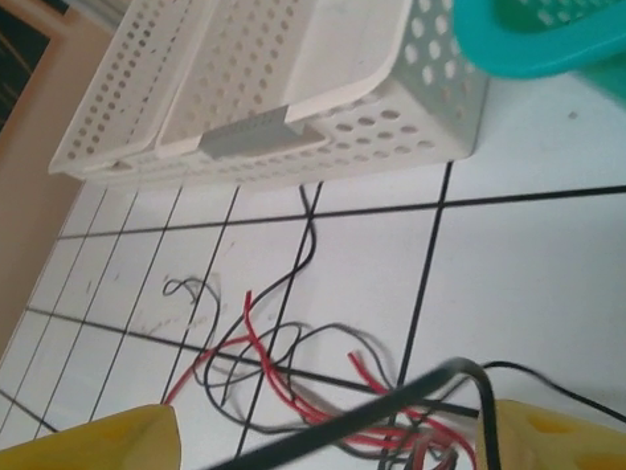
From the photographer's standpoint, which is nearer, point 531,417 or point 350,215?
point 531,417

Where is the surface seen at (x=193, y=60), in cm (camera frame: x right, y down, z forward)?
(-8.7, -12.8, 38.4)

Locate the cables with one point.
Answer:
[266,366]

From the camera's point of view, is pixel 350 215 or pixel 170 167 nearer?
pixel 350 215

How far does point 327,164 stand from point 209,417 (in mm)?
176

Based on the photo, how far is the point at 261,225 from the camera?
382mm

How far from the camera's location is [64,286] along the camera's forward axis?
616 millimetres

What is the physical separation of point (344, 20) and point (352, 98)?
22.4 centimetres

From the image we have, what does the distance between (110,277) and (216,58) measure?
259 millimetres

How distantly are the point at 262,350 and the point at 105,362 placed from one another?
8.48 inches

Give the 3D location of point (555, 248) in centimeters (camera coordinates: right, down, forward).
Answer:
(10.3, 0.6, 22.1)

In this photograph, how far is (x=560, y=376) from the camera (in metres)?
0.198

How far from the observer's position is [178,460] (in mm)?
95

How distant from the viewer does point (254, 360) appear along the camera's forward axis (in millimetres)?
326

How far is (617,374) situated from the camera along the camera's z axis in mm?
185

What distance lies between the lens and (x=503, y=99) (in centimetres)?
27.4

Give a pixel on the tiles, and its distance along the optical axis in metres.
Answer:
[528, 273], 0.225 metres

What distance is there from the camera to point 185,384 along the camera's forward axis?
0.365m

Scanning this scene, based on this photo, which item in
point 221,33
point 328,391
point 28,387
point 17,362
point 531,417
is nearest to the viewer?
point 531,417
